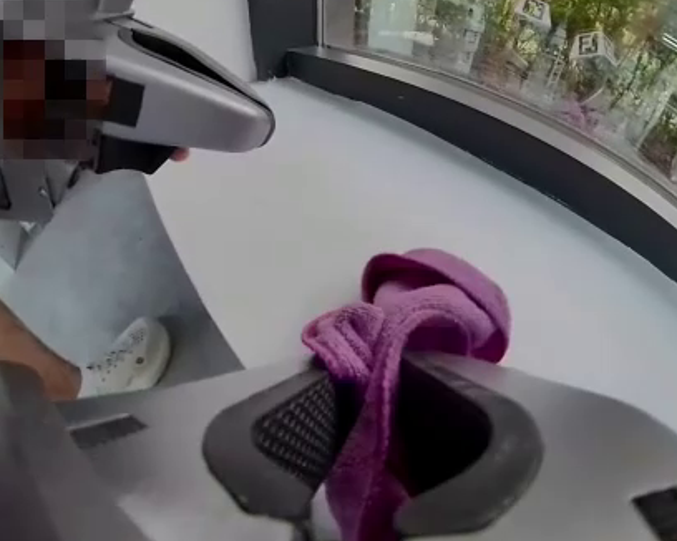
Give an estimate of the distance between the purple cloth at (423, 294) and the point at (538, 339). roughly 10.1 centimeters
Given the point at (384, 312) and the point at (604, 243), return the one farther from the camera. The point at (604, 243) is the more distant one.
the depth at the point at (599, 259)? Somewhere near 15.3 centimeters.
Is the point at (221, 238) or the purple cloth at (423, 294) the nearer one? Looks like the purple cloth at (423, 294).
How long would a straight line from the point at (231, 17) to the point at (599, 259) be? About 59.9 centimeters, straight-line.
